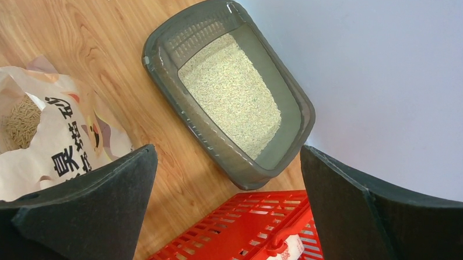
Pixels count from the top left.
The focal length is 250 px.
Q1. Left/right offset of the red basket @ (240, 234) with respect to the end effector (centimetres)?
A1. right 2.0 centimetres

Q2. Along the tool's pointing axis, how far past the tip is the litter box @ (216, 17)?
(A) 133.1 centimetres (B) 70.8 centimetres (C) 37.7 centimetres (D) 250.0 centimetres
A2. C

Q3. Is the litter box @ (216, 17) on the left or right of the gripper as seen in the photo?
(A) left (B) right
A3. A

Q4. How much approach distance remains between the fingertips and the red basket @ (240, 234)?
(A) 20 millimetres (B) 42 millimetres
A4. A

